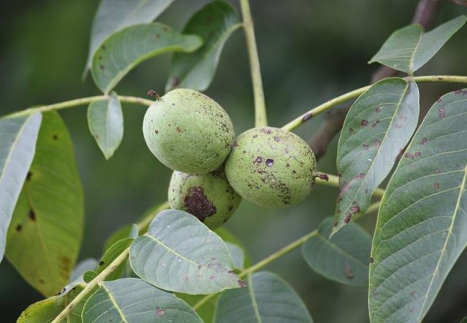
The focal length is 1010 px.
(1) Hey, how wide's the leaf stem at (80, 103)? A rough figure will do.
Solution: 3 mm
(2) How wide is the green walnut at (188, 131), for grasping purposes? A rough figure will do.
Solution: 43 mm
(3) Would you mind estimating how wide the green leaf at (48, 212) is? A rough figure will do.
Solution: 39 mm
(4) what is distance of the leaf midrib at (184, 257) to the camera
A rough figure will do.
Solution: 442 mm
